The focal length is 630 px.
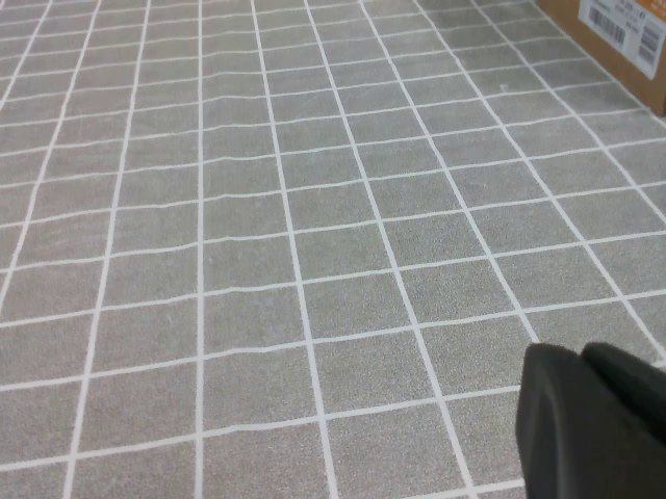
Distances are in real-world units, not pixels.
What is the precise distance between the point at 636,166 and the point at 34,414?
0.308m

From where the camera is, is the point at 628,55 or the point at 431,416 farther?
the point at 628,55

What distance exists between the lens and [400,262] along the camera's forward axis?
29.3 centimetres

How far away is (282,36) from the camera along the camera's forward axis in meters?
0.484

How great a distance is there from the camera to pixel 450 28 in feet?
1.554

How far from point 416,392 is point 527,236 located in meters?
0.105

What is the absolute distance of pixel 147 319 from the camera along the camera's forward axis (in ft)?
0.906

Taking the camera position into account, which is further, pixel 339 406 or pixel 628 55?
pixel 628 55

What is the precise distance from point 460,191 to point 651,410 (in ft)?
0.809

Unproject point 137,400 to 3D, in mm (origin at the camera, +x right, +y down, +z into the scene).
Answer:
(-74, 55, 245)

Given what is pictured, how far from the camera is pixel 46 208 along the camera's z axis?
0.341m

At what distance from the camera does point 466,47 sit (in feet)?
1.476

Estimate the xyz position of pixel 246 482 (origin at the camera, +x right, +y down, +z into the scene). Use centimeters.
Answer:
(-2.8, 7.7, 21.7)

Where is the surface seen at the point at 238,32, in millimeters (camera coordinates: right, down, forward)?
(-70, -176, 494)

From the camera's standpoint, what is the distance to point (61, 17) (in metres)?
0.538

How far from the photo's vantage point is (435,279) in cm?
28.3

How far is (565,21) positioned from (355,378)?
0.343m

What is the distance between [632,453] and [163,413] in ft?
0.635

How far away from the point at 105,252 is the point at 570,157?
0.248 meters

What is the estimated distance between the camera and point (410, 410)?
234 millimetres

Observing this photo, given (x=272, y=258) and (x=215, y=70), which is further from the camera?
(x=215, y=70)
